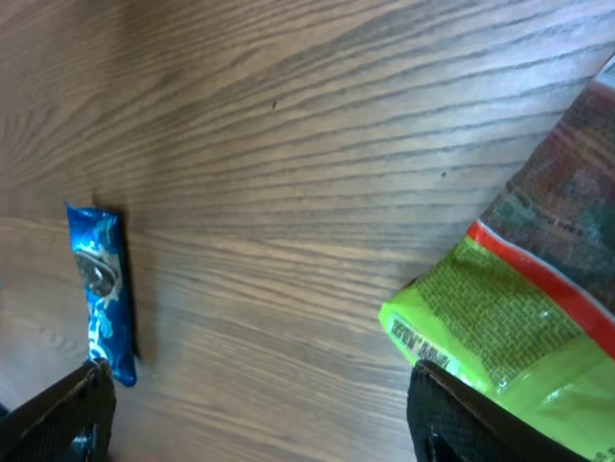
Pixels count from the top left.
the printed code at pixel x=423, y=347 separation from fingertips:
5 in
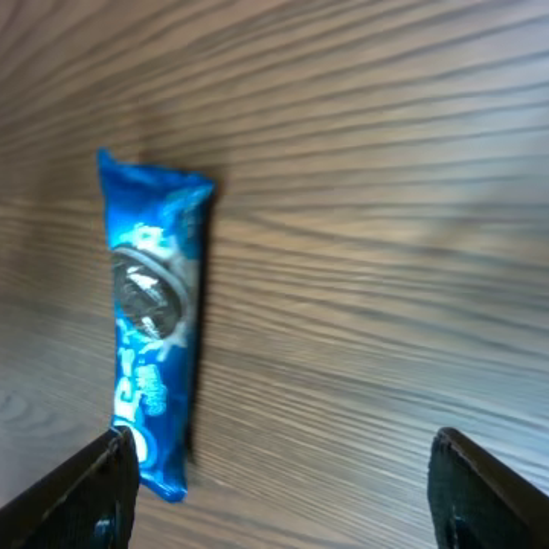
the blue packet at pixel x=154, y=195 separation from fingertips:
6 in
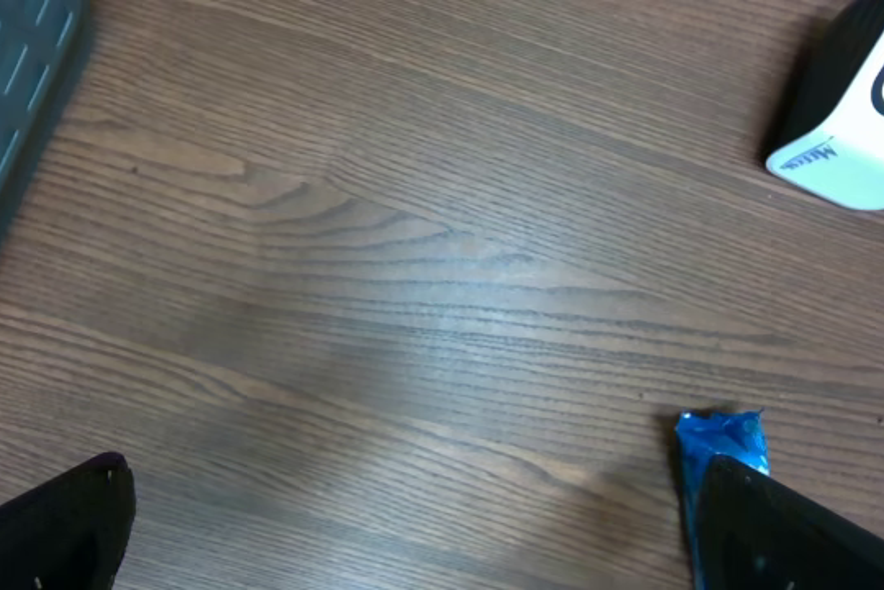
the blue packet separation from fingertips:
13 in
